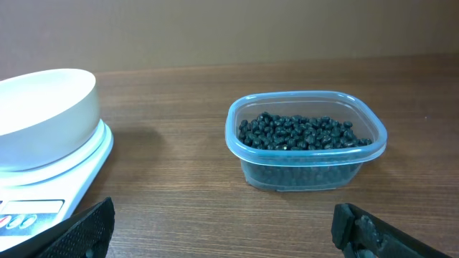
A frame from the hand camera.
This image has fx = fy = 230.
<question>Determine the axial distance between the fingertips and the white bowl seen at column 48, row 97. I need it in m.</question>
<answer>Estimated 0.258 meters.</answer>
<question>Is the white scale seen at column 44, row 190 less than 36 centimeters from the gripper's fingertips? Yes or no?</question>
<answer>Yes.</answer>
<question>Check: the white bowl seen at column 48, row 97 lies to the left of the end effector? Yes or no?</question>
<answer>Yes.</answer>
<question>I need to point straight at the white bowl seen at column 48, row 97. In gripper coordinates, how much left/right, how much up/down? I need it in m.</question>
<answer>Aligning the claw with the white bowl seen at column 48, row 97 in gripper coordinates takes 0.269 meters to the left and 0.030 meters down.</answer>
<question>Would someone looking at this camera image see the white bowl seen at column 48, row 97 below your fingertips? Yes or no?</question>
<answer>No.</answer>
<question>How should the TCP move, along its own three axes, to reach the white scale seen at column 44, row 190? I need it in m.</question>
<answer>Move the gripper 0.209 meters to the left, 0.101 meters down and 0.136 meters forward.</answer>
